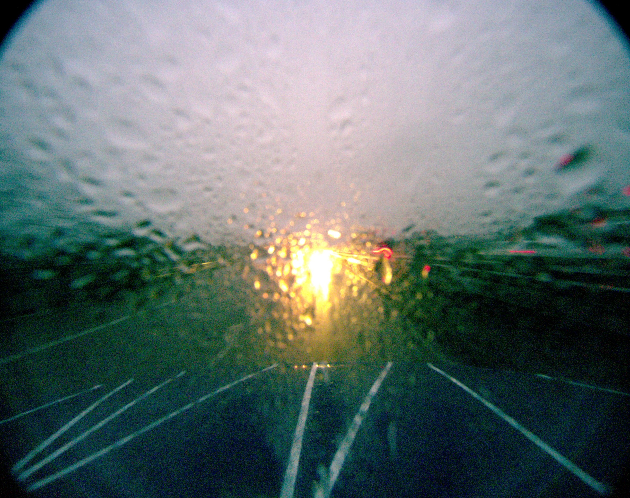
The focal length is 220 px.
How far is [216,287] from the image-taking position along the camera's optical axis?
433 inches

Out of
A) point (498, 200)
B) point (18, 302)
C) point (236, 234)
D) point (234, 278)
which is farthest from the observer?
point (236, 234)

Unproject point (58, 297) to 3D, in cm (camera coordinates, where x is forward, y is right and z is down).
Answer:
(738, -859, 153)

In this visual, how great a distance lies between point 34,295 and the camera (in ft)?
22.4

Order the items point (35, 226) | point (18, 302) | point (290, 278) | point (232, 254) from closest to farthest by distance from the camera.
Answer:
point (18, 302) → point (290, 278) → point (35, 226) → point (232, 254)

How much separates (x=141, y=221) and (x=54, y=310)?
1334 centimetres

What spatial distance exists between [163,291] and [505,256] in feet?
56.4

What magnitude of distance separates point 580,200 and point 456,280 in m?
39.6

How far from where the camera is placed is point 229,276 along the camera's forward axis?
15.5m

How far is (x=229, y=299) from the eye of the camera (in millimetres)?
7867

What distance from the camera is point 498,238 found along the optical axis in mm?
43177

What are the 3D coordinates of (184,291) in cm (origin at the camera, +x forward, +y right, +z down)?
(993, -593, 180)

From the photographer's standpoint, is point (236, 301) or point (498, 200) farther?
point (236, 301)

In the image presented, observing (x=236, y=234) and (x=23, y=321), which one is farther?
(x=236, y=234)

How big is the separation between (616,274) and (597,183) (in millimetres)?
40287

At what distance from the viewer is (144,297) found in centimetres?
885

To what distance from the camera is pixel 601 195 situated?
2751 cm

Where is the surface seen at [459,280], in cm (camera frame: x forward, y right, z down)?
(447, 290, 58)

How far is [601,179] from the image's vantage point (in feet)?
89.1

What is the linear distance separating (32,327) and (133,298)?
3.20 metres

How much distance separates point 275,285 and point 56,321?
683cm

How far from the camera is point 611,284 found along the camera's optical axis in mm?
3268

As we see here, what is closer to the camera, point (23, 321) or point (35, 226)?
point (23, 321)
